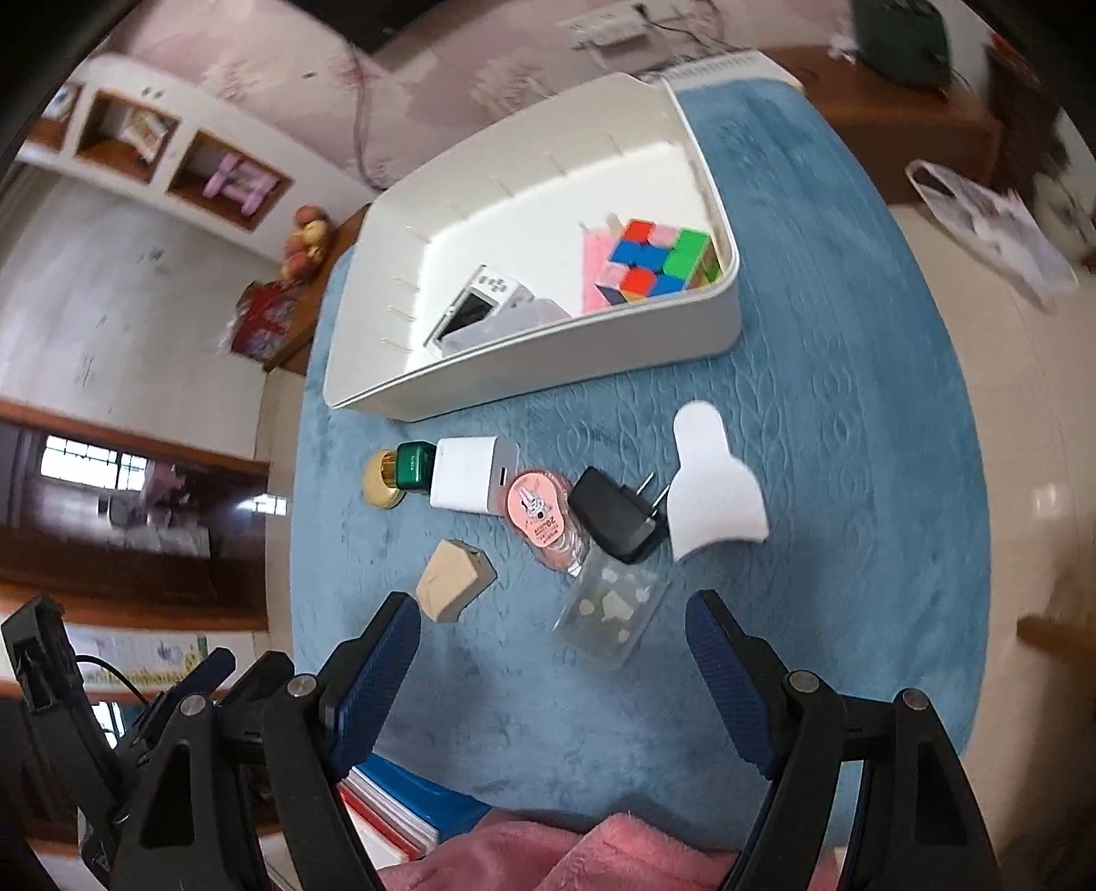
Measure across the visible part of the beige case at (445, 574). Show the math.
True span ≈ 4.3 cm
Edge pixels: (429, 559), (472, 600)
Span in the image = √((472 - 429)² + (600 - 559)²) = 59 px
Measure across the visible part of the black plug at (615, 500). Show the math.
True span ≈ 6.0 cm
Edge pixels: (585, 470), (659, 544)
Span in the image = √((659 - 585)² + (544 - 470)²) = 105 px
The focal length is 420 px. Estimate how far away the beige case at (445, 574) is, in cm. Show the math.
Distance from the camera = focal length · true span / span in the image = 420 · 4.3 / 59 = 30.6 cm
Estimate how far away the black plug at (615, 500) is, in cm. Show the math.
Distance from the camera = focal length · true span / span in the image = 420 · 6.0 / 105 = 24.0 cm
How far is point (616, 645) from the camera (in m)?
0.240
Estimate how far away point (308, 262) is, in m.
0.898
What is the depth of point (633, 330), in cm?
20.2
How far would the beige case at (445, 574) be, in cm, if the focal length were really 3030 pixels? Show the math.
Distance from the camera = focal length · true span / span in the image = 3030 · 4.3 / 59 = 220.8 cm
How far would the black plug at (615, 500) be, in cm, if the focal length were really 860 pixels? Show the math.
Distance from the camera = focal length · true span / span in the image = 860 · 6.0 / 105 = 49.1 cm
